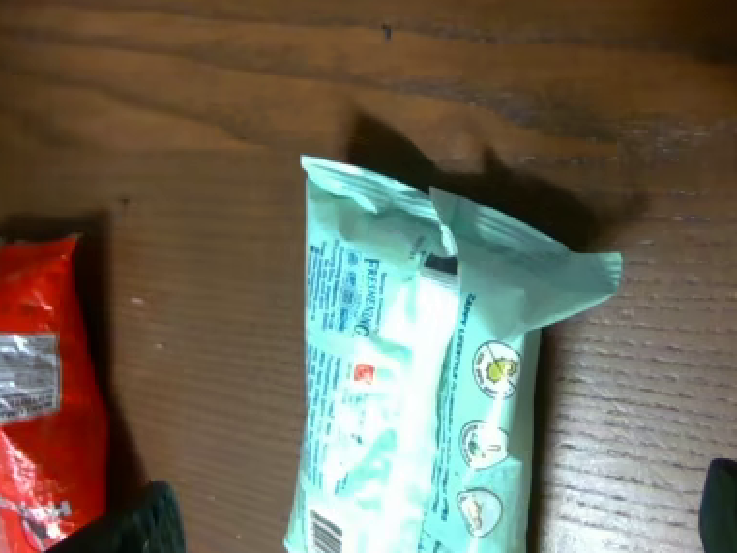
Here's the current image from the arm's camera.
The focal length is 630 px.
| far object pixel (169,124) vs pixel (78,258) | pixel (78,258) |
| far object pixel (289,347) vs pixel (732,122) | pixel (289,347) |
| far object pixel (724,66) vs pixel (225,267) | pixel (225,267) |
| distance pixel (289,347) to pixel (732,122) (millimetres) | 137 |
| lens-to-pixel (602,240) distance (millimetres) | 148 |
